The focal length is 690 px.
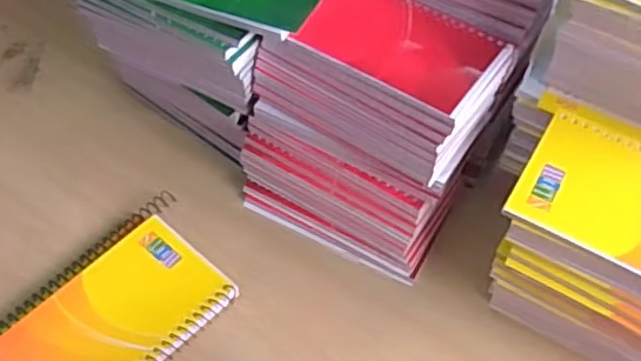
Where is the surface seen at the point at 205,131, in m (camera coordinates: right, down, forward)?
(-0.083, -0.035, 0.494)

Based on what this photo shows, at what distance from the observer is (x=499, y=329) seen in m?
0.438

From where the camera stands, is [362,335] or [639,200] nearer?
[639,200]

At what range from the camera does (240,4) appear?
42.3cm

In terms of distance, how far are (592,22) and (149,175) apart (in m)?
0.312

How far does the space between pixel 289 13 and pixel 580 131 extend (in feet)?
0.600

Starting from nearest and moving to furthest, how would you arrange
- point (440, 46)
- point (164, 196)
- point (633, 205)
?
point (633, 205) → point (440, 46) → point (164, 196)

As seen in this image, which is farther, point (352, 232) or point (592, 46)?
point (352, 232)

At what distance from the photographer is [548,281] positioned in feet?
1.278

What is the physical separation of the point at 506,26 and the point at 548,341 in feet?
0.648

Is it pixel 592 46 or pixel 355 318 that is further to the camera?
pixel 355 318

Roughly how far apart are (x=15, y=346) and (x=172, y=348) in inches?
3.73

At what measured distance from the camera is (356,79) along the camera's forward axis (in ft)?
1.310

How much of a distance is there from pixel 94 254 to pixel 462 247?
0.807ft

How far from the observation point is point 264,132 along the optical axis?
0.460 m

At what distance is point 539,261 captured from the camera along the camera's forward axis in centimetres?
38.7

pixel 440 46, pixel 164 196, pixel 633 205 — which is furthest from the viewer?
pixel 164 196

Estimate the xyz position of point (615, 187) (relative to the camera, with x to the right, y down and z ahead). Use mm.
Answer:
(160, 4, 381)

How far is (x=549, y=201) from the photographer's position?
378 mm

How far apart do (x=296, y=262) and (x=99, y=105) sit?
0.700 feet

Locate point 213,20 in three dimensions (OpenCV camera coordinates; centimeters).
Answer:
(-6.5, -9.6, 41.6)

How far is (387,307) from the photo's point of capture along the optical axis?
44.2 cm

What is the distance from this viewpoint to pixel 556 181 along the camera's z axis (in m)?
0.385
